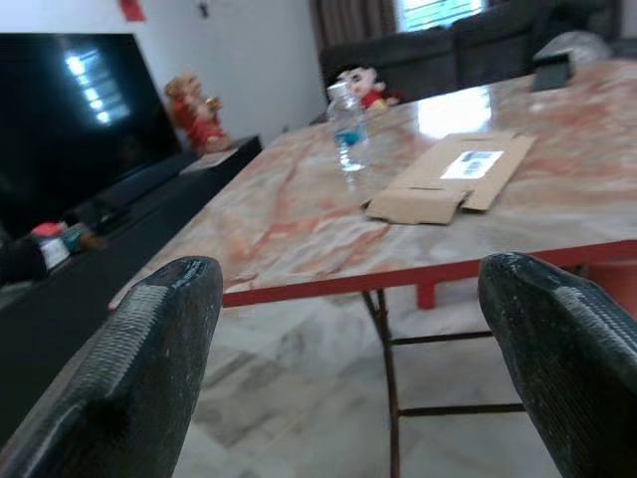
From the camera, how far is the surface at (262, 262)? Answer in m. 0.443 m.
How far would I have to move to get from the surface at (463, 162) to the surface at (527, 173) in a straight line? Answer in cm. 8.2 cm.
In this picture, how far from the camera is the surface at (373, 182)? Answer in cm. 58.9 cm.
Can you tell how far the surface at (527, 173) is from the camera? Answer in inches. 18.8 in.
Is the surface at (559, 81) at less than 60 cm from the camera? No.
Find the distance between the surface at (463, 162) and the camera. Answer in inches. 20.9 in.
